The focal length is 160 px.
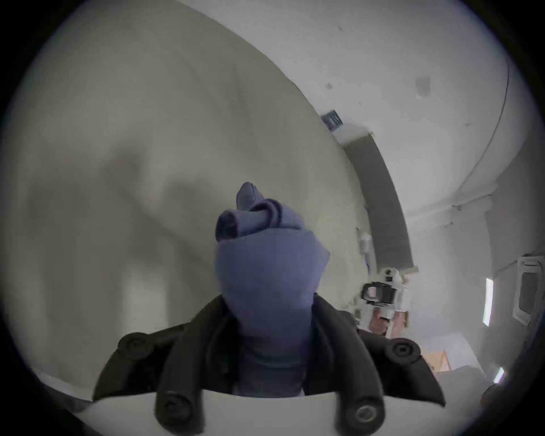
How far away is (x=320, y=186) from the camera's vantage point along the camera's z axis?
0.460 m

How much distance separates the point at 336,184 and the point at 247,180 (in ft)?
1.682

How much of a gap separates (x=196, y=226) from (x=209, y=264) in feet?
0.131

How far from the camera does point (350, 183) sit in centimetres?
92.6

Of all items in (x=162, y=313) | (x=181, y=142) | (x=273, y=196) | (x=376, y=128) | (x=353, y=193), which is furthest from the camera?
(x=376, y=128)

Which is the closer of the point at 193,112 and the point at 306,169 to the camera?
the point at 193,112

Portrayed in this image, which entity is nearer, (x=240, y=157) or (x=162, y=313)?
(x=162, y=313)

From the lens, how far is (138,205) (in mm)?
107

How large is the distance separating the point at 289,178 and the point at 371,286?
0.285 metres

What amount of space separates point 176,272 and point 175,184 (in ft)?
0.274

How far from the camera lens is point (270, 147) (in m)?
0.294

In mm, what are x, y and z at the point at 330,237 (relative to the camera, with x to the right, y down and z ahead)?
(158, 53, 423)

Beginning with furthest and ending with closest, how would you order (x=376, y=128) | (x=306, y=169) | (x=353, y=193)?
(x=376, y=128) → (x=353, y=193) → (x=306, y=169)

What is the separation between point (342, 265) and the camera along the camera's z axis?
0.474 metres

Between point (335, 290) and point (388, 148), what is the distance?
1.768 metres

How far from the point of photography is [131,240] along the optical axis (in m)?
0.097

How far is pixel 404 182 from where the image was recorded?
205.1cm

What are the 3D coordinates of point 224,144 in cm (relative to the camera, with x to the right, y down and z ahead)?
(-6.6, -10.1, 20.0)

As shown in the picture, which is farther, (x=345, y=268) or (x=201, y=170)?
(x=345, y=268)

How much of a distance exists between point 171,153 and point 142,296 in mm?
140

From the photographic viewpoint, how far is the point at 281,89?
19.34 inches

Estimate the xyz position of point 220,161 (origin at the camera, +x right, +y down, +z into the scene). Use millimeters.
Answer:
(-66, -73, 190)

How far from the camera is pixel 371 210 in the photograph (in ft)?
3.399
